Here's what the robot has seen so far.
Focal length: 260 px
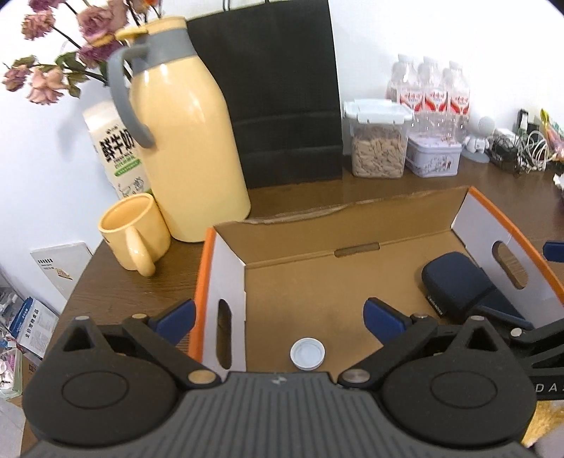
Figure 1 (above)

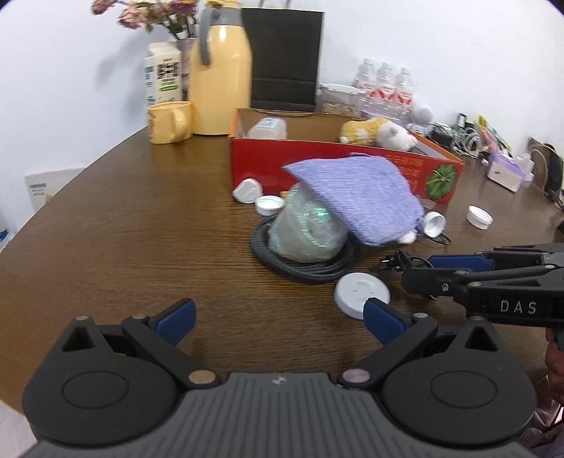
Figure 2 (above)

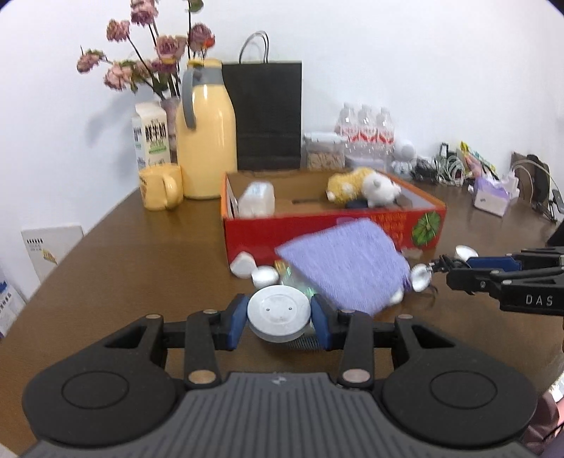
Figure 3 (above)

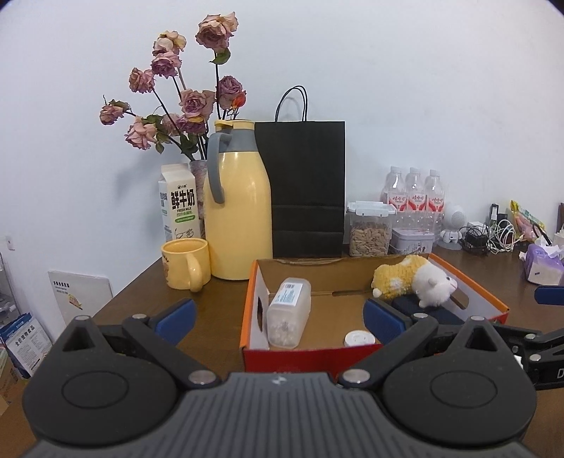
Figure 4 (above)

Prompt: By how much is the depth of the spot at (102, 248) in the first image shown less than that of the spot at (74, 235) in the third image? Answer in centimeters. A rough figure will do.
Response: 41 cm

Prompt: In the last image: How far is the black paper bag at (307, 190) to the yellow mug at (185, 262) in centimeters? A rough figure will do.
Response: 32 cm

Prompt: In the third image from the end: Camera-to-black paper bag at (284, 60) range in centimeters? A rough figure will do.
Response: 55 cm

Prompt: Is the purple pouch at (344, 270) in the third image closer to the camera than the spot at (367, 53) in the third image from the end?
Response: yes

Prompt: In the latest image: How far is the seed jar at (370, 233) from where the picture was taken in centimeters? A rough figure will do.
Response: 60 cm

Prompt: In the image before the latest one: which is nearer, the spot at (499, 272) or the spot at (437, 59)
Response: the spot at (499, 272)

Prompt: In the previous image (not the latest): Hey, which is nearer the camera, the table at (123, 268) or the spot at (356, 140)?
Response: the table at (123, 268)

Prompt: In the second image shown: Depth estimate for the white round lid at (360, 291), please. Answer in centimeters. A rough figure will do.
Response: 18 cm

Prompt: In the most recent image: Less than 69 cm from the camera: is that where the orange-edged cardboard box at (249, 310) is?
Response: yes

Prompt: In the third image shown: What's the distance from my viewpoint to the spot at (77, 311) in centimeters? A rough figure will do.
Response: 23 cm

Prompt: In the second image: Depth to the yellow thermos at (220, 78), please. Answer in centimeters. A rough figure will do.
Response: 45 cm

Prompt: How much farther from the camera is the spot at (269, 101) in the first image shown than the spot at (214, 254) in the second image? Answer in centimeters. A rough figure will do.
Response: 17 cm

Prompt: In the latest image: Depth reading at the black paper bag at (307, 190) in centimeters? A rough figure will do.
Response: 61 cm

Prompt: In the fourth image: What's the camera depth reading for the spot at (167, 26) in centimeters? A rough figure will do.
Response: 58 cm

